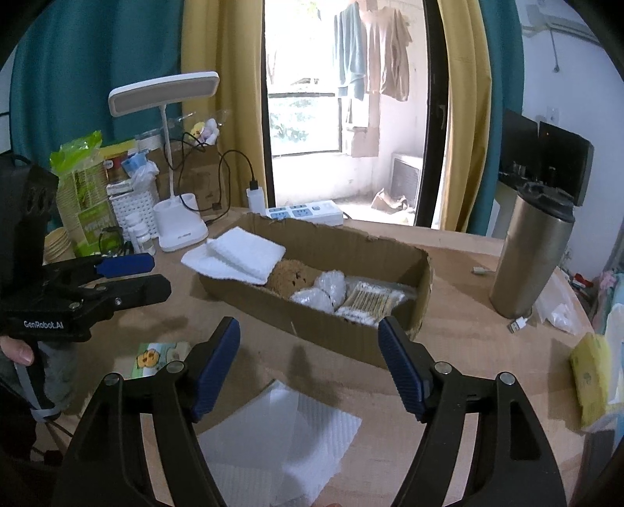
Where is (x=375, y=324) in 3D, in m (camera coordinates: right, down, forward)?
(0.061, 0.063, 0.207)

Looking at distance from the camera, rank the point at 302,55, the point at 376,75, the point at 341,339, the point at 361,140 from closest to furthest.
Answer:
the point at 341,339 → the point at 376,75 → the point at 302,55 → the point at 361,140

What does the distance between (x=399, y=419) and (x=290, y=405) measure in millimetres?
97

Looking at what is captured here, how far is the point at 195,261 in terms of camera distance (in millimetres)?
218

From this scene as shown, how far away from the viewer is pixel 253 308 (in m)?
0.255

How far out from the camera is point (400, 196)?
2.312 metres

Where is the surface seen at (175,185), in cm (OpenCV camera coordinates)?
(-26.8, -14.1, 41.8)

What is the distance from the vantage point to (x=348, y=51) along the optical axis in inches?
42.96

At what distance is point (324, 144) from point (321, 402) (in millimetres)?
2415

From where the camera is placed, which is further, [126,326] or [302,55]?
[302,55]

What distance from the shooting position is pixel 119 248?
0.401m

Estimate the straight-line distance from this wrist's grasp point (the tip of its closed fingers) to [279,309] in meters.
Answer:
0.097

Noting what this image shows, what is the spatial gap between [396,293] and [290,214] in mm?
271

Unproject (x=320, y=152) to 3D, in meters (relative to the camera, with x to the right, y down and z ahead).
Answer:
(0.123, -1.004, 2.216)

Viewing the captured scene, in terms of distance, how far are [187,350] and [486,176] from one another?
3.582 feet

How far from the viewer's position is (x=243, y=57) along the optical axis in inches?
16.22

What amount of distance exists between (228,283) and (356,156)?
2359 millimetres

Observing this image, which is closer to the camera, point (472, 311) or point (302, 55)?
point (472, 311)

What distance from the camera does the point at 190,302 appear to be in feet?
0.965

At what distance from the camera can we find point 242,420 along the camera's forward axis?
0.551 ft

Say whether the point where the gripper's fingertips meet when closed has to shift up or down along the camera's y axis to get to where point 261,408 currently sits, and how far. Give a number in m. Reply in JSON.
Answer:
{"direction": "down", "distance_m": 0.099}

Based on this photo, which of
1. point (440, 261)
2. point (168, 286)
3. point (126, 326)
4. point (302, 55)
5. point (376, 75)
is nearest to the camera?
point (168, 286)

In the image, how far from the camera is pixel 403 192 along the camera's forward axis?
227.3 cm

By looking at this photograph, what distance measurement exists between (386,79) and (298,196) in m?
1.434

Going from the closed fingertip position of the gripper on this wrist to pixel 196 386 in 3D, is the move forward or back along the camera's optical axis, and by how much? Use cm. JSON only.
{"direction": "back", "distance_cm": 6.4}

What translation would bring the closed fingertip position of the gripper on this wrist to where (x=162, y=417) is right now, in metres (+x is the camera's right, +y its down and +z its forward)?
(-0.043, 0.010, -0.081)

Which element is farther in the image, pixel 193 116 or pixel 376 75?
pixel 376 75
